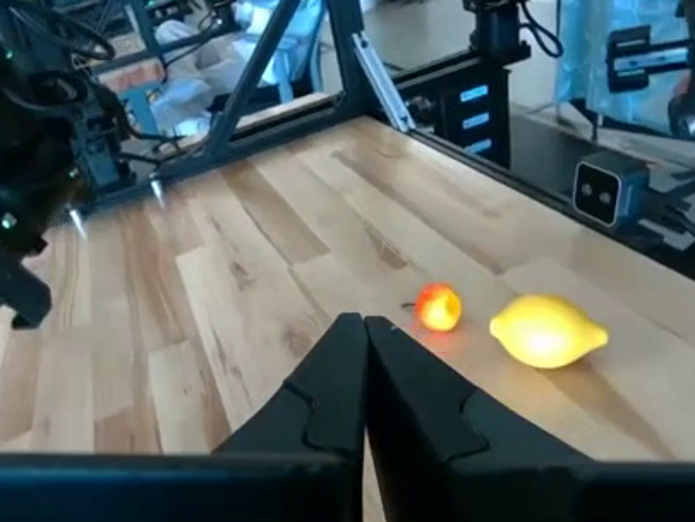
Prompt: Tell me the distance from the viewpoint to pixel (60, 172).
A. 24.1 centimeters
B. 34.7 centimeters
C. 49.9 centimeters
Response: B.

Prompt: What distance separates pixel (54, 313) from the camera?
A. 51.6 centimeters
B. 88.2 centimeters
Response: A.

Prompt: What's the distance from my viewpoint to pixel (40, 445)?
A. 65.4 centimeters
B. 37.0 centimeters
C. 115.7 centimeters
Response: B.

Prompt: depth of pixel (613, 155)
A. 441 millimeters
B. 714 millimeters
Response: A.

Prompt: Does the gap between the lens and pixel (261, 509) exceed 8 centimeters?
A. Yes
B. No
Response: B.

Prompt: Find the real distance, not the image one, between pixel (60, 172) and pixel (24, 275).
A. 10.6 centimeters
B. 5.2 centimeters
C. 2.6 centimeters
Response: A.

